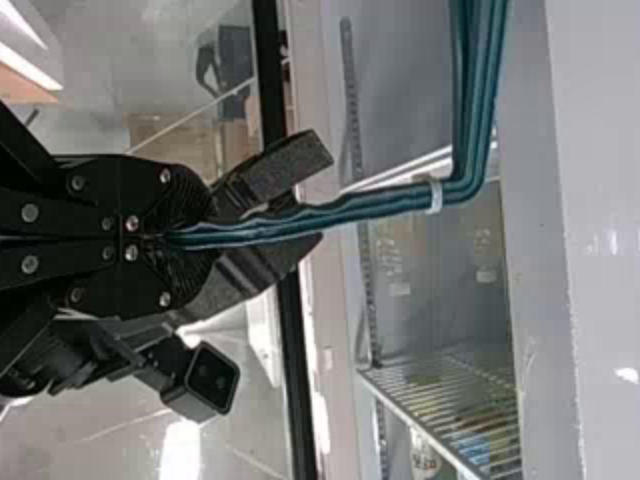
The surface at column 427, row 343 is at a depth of 66.0 cm.
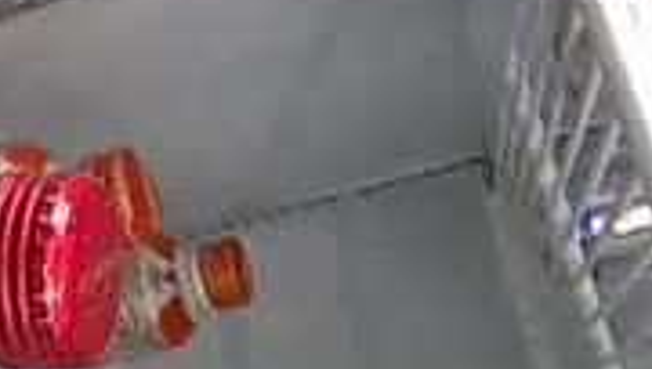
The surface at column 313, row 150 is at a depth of 47.3 cm.
